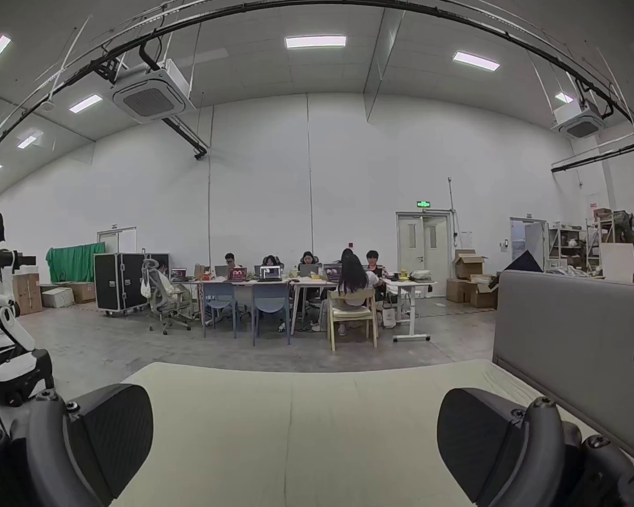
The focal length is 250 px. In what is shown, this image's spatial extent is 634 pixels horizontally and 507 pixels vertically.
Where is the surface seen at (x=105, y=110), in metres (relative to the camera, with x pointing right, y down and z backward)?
(-5.738, -4.136, -4.701)

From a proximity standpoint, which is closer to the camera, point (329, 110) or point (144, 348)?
point (144, 348)

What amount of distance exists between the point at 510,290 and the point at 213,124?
23.926ft

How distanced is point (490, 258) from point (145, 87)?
323.41 inches

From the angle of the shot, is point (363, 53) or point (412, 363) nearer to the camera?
point (412, 363)

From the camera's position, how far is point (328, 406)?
910 millimetres

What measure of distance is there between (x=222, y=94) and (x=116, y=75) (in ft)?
12.736

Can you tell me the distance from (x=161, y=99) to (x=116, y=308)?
390.5 centimetres

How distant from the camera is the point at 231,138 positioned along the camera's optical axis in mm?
6054

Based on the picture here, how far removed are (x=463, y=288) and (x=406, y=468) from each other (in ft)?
18.599

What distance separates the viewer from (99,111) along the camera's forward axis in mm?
4629

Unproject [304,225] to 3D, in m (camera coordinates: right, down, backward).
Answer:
(-0.294, -0.658, -6.041)

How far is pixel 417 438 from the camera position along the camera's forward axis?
65.7cm

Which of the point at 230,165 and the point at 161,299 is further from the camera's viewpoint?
the point at 230,165

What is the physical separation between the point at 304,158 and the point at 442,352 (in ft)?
17.180

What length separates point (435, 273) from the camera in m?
6.207

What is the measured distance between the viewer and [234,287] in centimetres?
354.0

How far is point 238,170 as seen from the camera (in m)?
6.045

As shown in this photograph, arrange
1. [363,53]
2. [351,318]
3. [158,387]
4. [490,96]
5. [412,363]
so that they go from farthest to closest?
1. [490,96]
2. [363,53]
3. [351,318]
4. [412,363]
5. [158,387]

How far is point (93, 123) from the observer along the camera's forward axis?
199.03 inches

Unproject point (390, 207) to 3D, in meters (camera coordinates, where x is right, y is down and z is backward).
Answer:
(1.801, -1.145, -6.072)

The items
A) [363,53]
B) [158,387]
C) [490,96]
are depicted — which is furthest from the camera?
[490,96]

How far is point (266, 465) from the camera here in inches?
22.07
